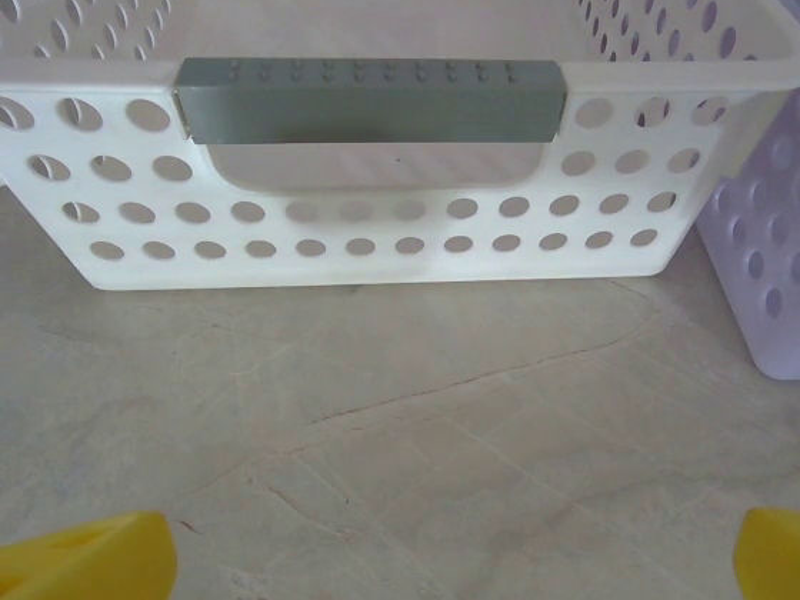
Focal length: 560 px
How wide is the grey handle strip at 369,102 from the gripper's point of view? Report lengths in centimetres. approximately 1.7cm
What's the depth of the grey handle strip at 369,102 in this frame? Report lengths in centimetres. approximately 11.5cm
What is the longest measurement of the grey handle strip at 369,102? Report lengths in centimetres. approximately 8.0cm
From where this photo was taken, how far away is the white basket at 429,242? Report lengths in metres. approximately 0.168m
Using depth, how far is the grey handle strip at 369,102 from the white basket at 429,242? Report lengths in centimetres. approximately 5.8cm
